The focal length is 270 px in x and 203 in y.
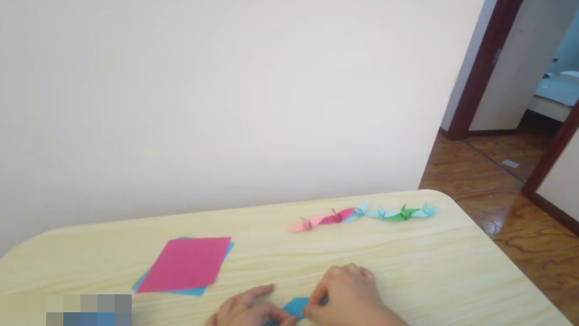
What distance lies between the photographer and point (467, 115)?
1.992 m

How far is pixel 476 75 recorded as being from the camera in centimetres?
174.4

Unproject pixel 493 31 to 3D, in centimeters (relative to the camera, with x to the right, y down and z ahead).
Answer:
(144.1, -122.4, 145.8)

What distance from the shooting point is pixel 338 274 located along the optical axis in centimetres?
44.4

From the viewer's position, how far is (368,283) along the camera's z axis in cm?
42.8

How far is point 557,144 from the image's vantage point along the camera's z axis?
1.207m

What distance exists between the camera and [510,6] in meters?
1.306

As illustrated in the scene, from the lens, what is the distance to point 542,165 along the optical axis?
1.358 m

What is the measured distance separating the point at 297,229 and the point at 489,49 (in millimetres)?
2133

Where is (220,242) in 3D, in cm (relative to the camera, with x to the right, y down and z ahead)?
(-10.6, 16.8, 57.2)

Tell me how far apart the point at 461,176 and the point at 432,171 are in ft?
0.616

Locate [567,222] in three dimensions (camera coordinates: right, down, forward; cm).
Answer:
(142.6, 42.8, 126.8)

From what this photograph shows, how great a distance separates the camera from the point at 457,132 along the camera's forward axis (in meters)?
2.149

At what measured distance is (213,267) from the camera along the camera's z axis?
53.2cm

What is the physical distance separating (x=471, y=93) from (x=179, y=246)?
7.429ft
